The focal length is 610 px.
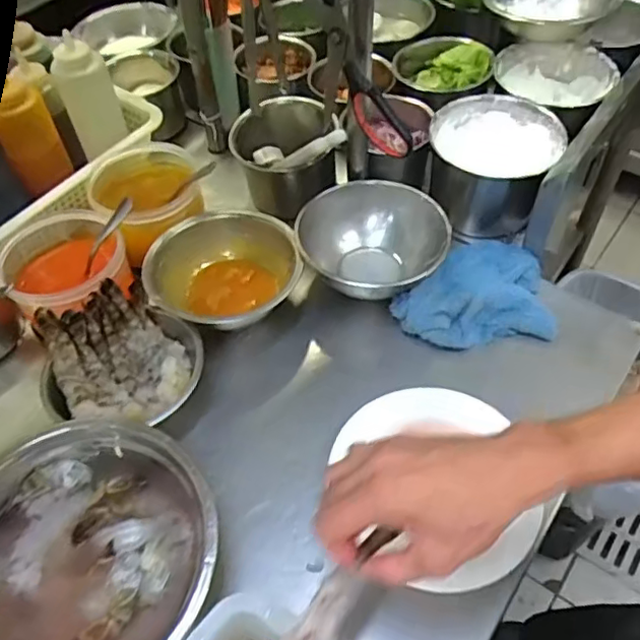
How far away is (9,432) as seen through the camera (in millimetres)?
698

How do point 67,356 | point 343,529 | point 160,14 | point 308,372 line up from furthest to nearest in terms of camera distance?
point 160,14
point 308,372
point 67,356
point 343,529

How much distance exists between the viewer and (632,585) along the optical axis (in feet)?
4.25

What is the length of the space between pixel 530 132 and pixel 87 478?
0.64m

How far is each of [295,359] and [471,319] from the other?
0.20 meters

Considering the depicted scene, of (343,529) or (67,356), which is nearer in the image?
(343,529)

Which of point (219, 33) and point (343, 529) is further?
point (219, 33)

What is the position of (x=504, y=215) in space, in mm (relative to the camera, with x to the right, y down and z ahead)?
(224, -126, 740)

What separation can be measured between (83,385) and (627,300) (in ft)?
3.23

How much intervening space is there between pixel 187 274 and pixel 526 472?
49.0 centimetres

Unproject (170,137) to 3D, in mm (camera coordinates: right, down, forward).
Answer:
(-228, -278, 928)

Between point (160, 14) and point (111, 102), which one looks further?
point (160, 14)

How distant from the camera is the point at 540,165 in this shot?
2.460 feet

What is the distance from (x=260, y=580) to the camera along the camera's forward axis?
20.50 inches

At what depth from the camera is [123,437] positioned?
534mm

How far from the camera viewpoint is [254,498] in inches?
22.74

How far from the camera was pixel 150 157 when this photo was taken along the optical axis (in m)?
0.79

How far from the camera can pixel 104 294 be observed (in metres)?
0.62

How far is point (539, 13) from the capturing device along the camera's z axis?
885mm

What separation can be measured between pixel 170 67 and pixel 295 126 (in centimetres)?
25.7

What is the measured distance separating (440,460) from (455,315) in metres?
0.32

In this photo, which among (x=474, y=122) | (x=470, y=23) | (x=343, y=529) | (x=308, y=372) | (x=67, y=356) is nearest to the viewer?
(x=343, y=529)

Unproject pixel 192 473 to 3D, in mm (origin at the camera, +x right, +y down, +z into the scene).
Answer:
(-108, 130, 514)
